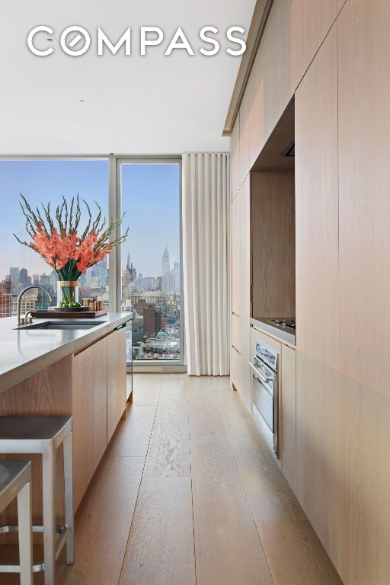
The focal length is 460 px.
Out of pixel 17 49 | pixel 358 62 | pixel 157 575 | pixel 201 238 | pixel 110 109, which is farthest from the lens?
pixel 201 238

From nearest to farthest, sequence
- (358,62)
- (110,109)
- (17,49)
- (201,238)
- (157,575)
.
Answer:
(358,62) < (157,575) < (17,49) < (110,109) < (201,238)

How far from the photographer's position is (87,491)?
7.39 ft

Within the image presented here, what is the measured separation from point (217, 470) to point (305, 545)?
0.81 metres

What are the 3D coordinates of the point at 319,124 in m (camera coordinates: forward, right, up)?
(1.65, 0.45, 0.60)

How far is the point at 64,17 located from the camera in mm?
2783

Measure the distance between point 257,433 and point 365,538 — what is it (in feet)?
6.35

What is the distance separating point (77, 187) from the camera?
17.8ft

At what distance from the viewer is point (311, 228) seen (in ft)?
5.84

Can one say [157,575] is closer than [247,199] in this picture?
Yes

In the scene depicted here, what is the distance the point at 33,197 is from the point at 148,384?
2.59m

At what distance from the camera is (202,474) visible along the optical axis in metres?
2.47

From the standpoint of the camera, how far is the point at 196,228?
5.23 m

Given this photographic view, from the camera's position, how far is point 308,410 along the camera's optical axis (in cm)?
182

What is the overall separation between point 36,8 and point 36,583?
9.55ft

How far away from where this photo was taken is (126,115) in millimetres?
4176

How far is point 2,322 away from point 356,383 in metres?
1.92

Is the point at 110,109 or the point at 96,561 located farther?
the point at 110,109

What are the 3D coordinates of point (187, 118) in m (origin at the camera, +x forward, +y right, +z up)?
(4.23, -0.07, 1.61)

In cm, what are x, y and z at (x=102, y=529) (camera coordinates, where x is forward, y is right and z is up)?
(191, -39, -99)

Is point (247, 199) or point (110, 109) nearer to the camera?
point (247, 199)

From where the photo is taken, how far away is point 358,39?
125cm

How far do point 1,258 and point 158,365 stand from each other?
2238 millimetres
